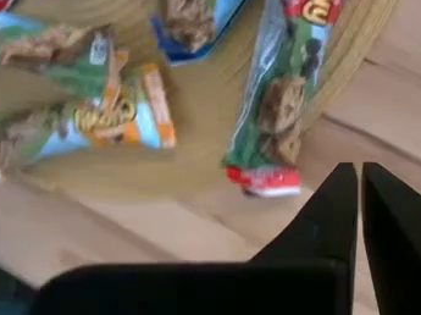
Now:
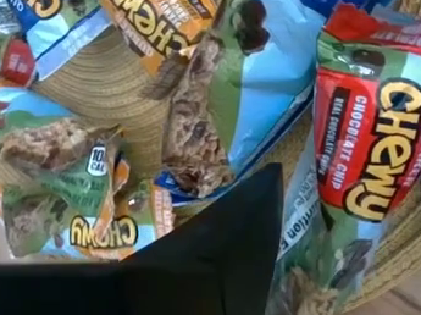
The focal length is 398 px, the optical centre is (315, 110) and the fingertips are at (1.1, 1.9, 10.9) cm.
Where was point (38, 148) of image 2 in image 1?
[39, 51]
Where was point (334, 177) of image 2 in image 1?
out of view
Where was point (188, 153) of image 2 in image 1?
[184, 15]
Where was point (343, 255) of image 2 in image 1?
[305, 50]
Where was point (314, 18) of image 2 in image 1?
out of view
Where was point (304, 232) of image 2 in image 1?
[274, 57]
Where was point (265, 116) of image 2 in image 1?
out of view
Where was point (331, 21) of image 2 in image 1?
out of view
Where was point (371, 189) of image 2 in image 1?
[316, 2]
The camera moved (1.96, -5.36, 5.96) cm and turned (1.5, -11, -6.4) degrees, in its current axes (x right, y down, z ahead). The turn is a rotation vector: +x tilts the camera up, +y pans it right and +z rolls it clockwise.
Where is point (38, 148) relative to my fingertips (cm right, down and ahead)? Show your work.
Same point in image 1: (39, 51)
Lens distortion: small
Without the rotation = (39, 51) rotated by (-1.5, 11, 6.4) degrees = (147, 44)
Disparity in x = 147 - 38 = 109 px
Pixels from centre = 147 - 315 = -168 px
Depth = (focal length * move right - pixels from centre * move ahead) / disparity = (398 * 1.96 - (-168) * 5.96) / 109 = (780.08 - (-1001.28)) / 109 = 1781.36 / 109 = 16.3 cm
Right of the camera ~ -11.5 cm
Down from the camera ~ 1.6 cm
From the fingertips = (right, down, depth) - fingertips = (-11.5, 1.6, 16.3) - (1.1, 1.9, 10.9) = (-12.6, -0.3, 5.4) cm
Between the fingers? no
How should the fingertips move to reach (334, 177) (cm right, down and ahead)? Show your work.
Same point in image 1: out of view, so can't triangulate
Depth ~ 9.3 cm
Right of the camera = (x - centre x) * depth / focal length = (334 - 315) * 9.3 / 398 = 0.4 cm
Down from the camera = (y - centre y) * depth / focal length = (177 - 110) * 9.3 / 398 = 1.6 cm
From the fingertips = (right, down, depth) - fingertips = (0.4, 1.6, 9.3) - (1.1, 1.9, 10.9) = (-0.7, -0.3, -1.6) cm
Between the fingers? yes
